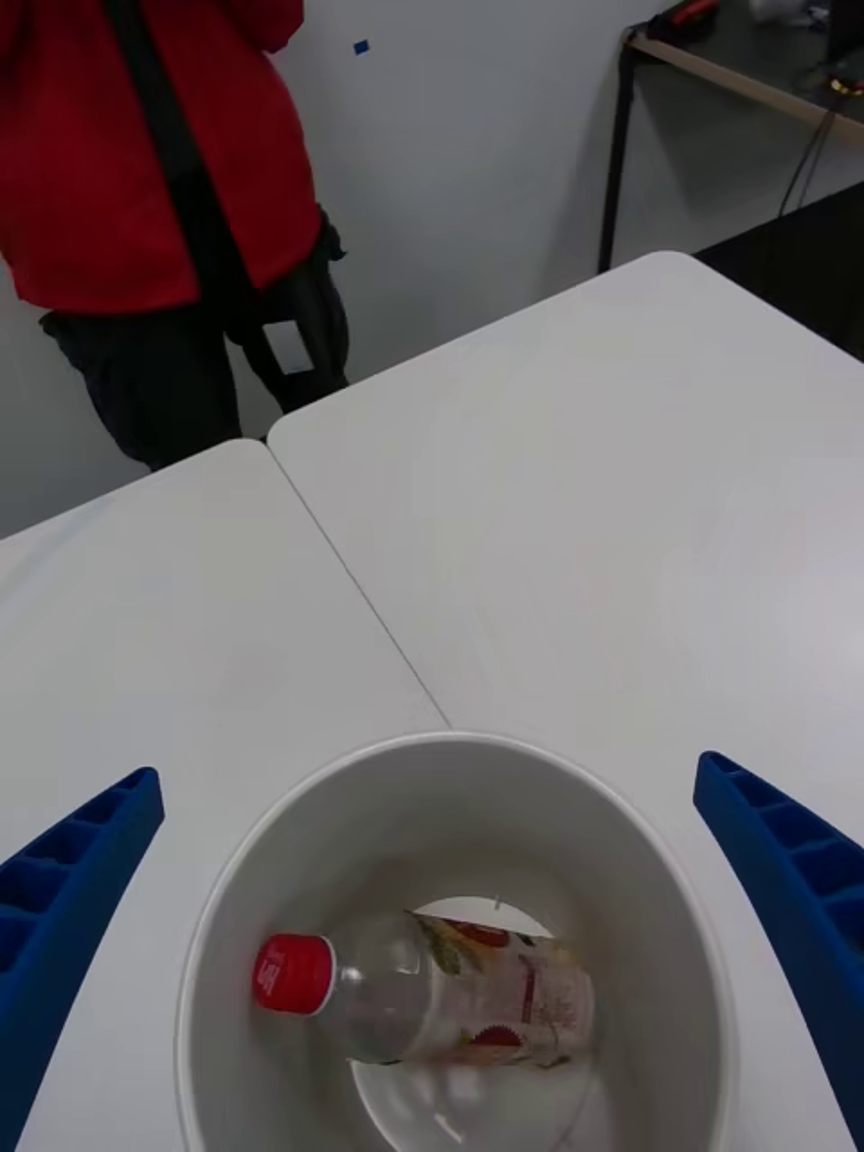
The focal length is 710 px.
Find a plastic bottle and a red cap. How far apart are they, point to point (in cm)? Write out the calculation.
Plastic bottle: pixel (400, 985), depth ≈ 32.9 cm
Red cap: pixel (283, 974), depth ≈ 32.1 cm
Gap in the image plane ≈ 5.4 cm
Depth gap = 32.9 - 32.1 = 0.8 cm
Straight-line distance = √(gap in the image plane² + depth gap²) = √(5.4² + 0.8²) = 5.5 cm
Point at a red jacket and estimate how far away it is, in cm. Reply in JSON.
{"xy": [81, 189], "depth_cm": 80.8}
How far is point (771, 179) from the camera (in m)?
2.176
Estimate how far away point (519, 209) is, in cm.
180.9
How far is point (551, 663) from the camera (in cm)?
59.3
